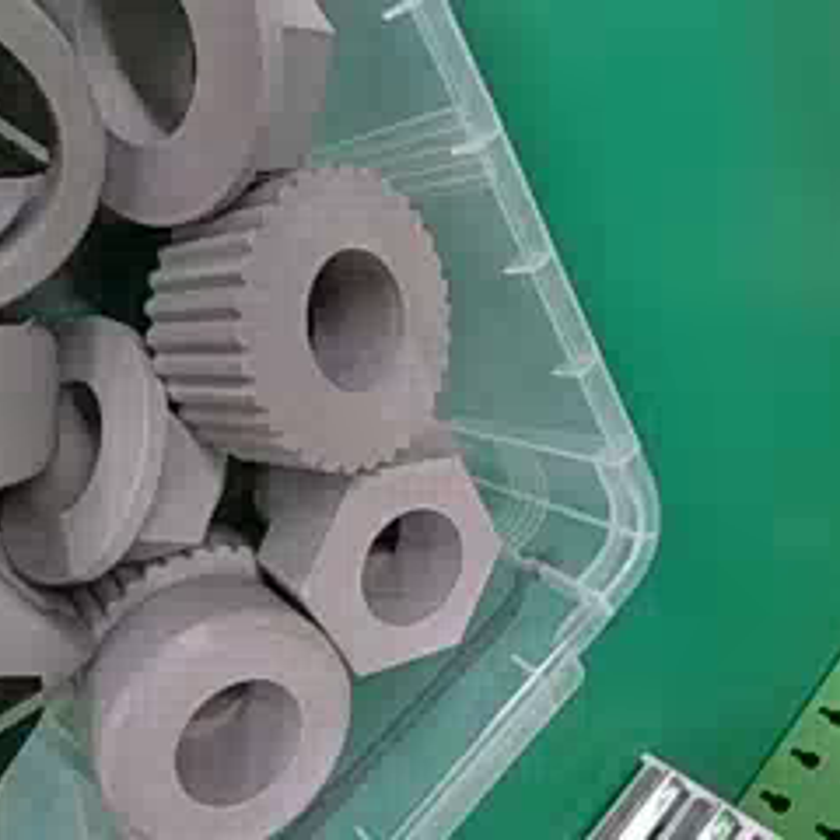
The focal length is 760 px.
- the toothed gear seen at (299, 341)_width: 10.8 cm
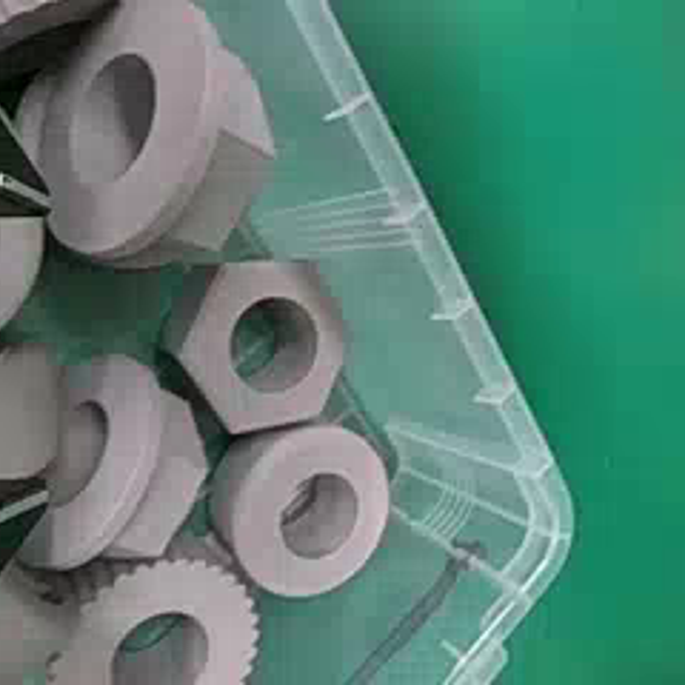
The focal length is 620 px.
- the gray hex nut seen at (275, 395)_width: 9.4 cm
